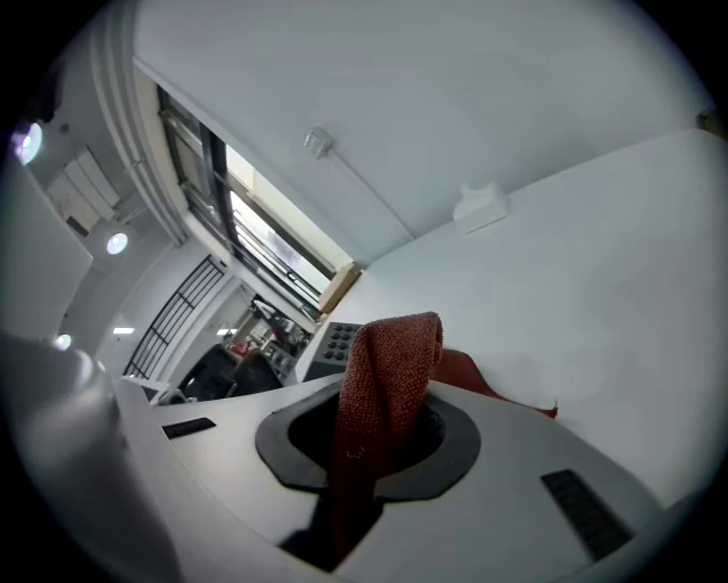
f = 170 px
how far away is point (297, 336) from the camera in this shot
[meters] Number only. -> 3.56
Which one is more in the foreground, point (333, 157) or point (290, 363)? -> point (333, 157)
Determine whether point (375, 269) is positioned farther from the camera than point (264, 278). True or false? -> false
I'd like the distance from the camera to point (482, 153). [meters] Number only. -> 0.31
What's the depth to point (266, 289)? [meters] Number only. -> 3.46
